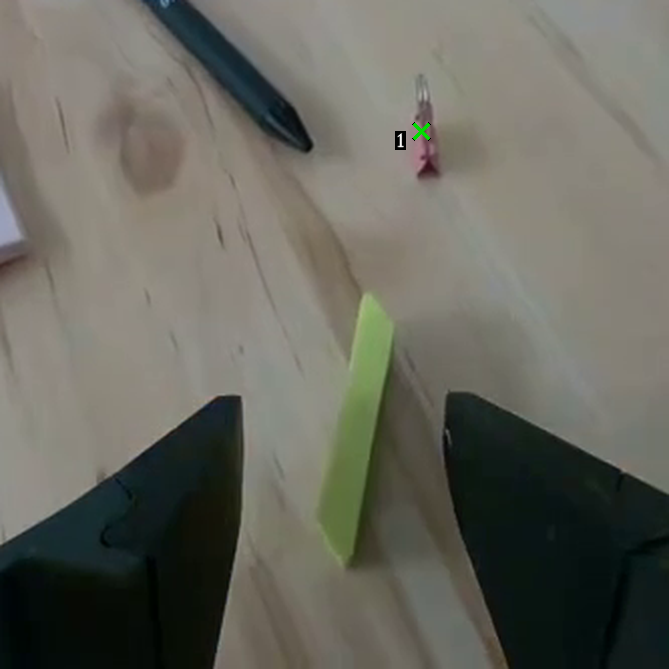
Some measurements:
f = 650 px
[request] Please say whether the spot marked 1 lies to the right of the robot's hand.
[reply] Yes.
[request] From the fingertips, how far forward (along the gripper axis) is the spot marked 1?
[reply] Approximately 7 cm.
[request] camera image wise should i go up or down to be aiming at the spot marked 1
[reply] Up.
